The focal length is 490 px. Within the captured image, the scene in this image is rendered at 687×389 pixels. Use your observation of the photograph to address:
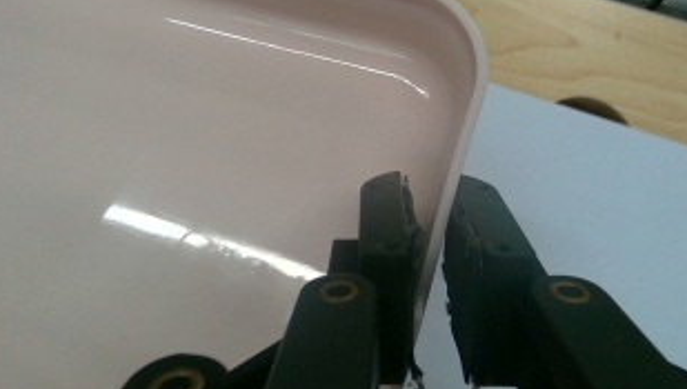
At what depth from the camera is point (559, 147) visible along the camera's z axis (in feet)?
0.687

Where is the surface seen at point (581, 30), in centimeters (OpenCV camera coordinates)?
(12.6, -8.8, 24.5)

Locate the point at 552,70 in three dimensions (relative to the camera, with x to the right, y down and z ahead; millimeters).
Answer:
(108, -65, 240)

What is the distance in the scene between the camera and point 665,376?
0.051m

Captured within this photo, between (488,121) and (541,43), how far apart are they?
0.217ft

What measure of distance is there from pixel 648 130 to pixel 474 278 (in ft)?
0.667

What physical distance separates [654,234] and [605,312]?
0.539ft

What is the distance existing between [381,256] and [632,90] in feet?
0.717

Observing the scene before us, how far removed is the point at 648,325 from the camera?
187 mm

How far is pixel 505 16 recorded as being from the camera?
9.91 inches

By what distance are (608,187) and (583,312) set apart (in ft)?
0.536

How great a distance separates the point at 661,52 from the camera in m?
0.236

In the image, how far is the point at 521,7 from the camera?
25.2cm

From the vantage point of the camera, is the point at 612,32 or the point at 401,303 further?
the point at 612,32

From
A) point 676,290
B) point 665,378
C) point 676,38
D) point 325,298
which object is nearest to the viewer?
point 665,378

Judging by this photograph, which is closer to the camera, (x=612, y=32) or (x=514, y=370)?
(x=514, y=370)

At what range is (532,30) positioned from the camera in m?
0.248

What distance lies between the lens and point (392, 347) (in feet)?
0.255

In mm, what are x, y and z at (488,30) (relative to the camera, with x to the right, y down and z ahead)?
(77, -88, 251)

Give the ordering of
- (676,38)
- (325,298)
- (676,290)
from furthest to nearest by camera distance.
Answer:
1. (676,38)
2. (676,290)
3. (325,298)

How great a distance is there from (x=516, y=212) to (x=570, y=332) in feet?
0.500

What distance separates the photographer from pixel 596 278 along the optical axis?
0.193 m

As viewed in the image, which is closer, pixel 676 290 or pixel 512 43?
pixel 676 290
